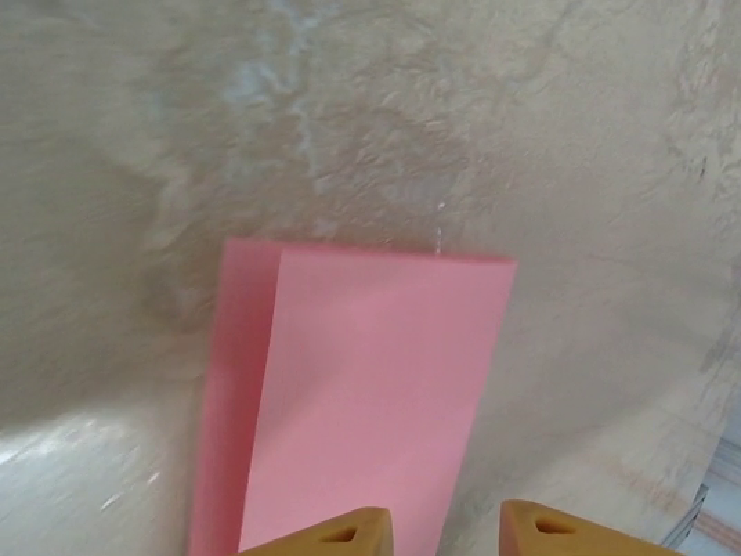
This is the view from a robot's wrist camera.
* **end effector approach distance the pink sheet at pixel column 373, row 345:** 1.9 in
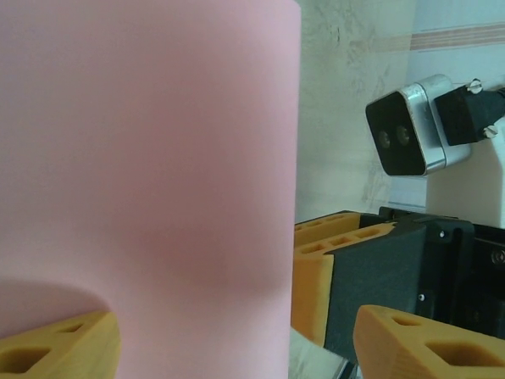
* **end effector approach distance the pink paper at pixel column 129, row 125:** 0.9 in
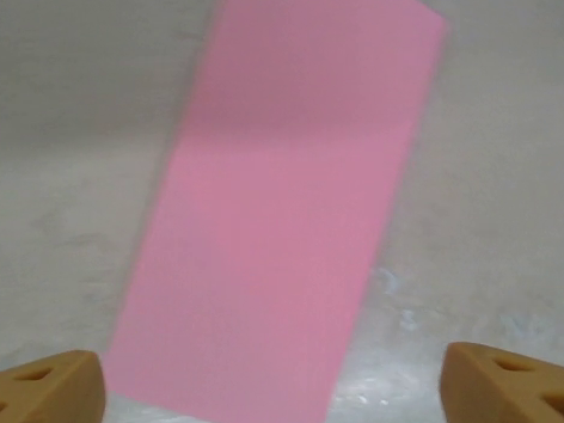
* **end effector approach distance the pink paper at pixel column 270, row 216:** 4.2 in
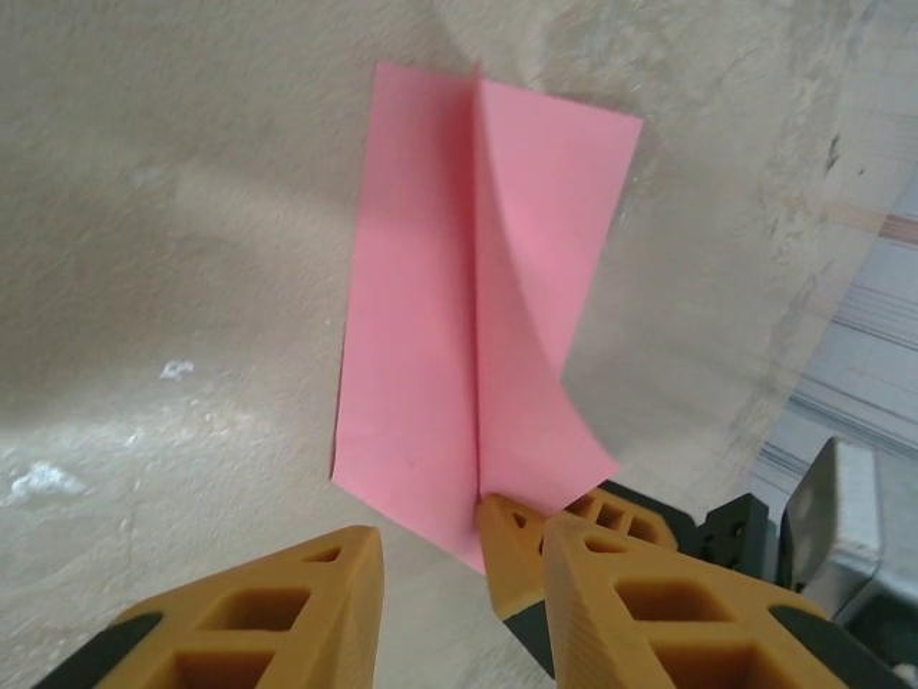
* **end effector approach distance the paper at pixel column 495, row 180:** 3.0 in
